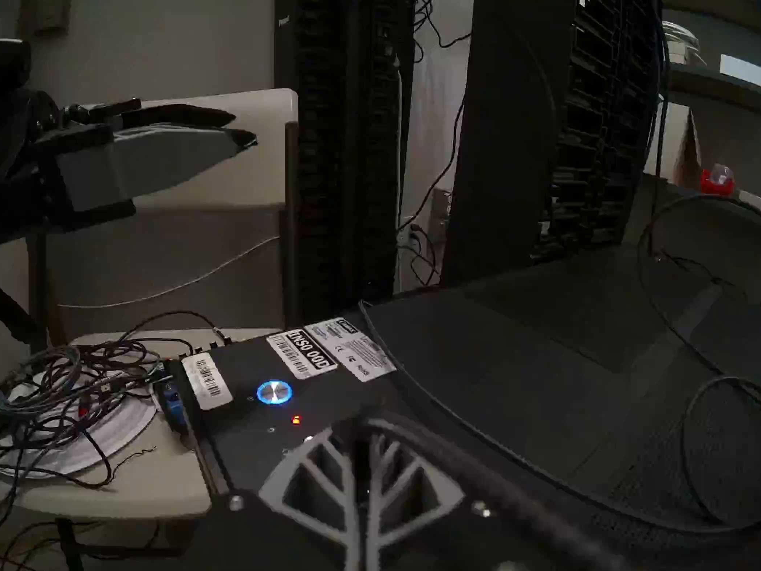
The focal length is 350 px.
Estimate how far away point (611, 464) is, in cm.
14.7
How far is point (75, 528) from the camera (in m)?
0.652
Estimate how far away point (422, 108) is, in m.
1.162
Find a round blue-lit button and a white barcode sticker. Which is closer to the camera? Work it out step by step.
Round blue-lit button: at (271, 393), depth ≈ 17.9 cm
White barcode sticker: at (293, 345), depth ≈ 21.8 cm
Comparison: 17.9 < 21.8
Closer to the camera: round blue-lit button
